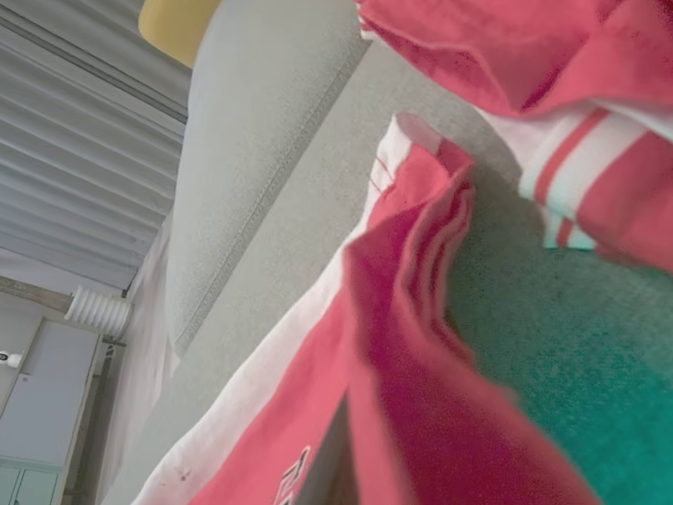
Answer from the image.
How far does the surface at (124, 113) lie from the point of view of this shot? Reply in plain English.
It's roughly 349.3 cm from the lens.

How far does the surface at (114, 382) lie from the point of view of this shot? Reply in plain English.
It's roughly 303.3 cm from the lens.

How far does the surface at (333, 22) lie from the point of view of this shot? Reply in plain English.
It's roughly 53.6 cm from the lens.

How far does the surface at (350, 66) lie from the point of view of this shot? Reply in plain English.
It's roughly 49.1 cm from the lens.

